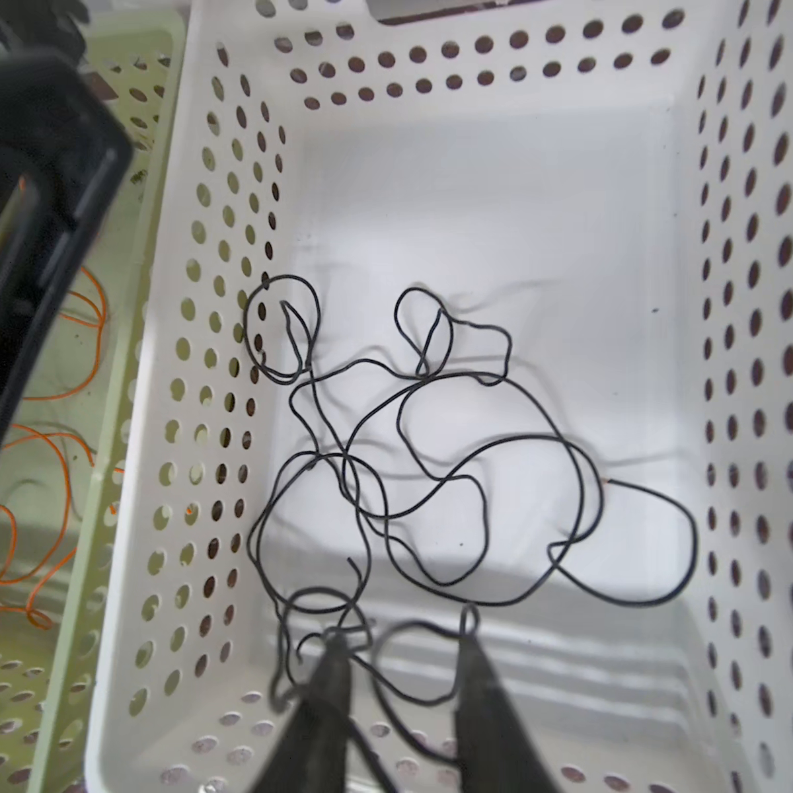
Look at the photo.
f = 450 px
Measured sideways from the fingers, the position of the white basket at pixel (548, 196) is 2.9 inches to the right.
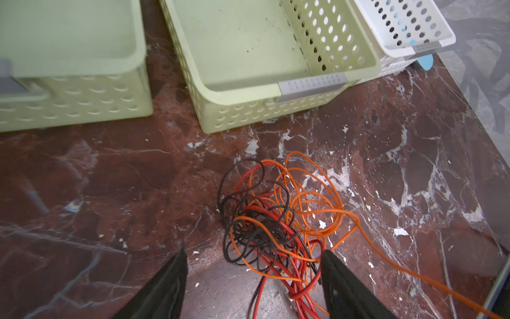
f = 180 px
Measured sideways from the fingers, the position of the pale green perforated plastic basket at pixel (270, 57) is 1.1 inches to the right.
